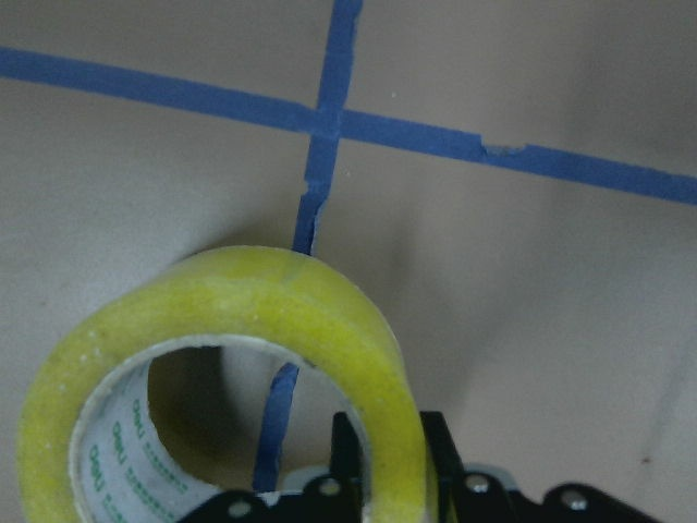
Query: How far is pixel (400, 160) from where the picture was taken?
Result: ~17.9 cm
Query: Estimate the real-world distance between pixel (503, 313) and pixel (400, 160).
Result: ~6.9 cm
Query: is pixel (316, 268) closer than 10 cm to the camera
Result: no
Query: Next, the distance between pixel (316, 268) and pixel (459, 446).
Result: ~9.8 cm
